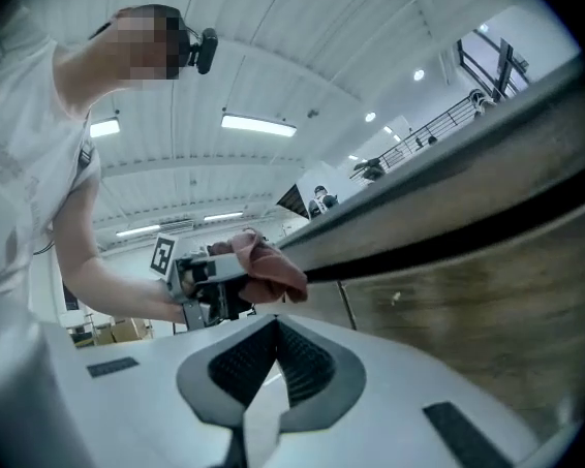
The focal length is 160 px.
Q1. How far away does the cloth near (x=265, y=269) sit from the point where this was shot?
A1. 167 mm.

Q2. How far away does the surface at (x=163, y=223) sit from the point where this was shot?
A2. 3602 mm.

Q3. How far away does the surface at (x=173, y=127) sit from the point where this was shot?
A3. 1677 mm.

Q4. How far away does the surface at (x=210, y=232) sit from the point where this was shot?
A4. 4601 mm.

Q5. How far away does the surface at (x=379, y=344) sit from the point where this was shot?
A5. 63 mm.

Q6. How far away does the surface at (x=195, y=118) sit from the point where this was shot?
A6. 1737 mm.

